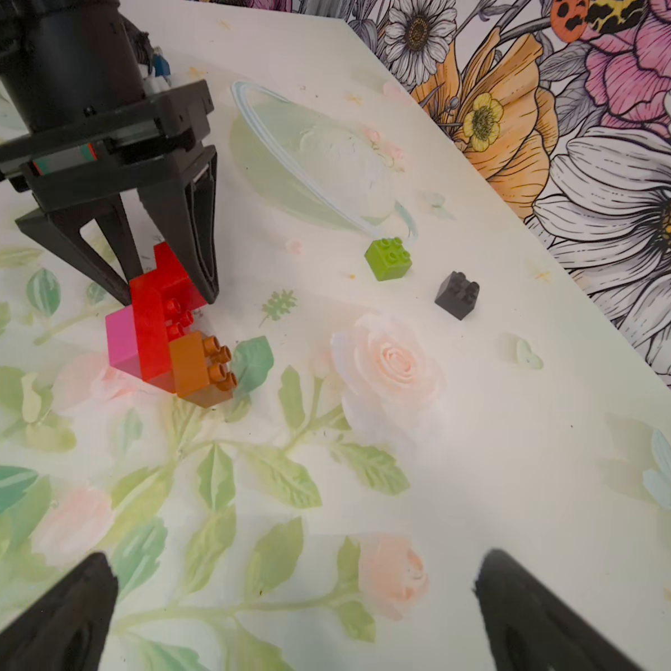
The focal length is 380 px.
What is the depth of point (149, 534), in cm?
20.9
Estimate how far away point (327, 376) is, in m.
0.29
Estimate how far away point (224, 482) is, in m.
0.23
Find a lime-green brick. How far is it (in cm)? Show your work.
Pixel: (385, 255)
Edge pixels: (379, 240), (399, 277)
Apparent size = sqrt((399 - 379)^2 + (277 - 240)^2) = 42 px
Real size: about 3.8 cm
Depth = focal length * real size / apparent size = 380 * 3.8 / 42 = 34.4 cm
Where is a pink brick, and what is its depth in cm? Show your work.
Pixel: (124, 359)
Edge pixels: (117, 311), (126, 372)
Apparent size = sqrt((126 - 117)^2 + (372 - 311)^2) = 62 px
Real size: about 3.4 cm
Depth = focal length * real size / apparent size = 380 * 3.4 / 62 = 20.8 cm
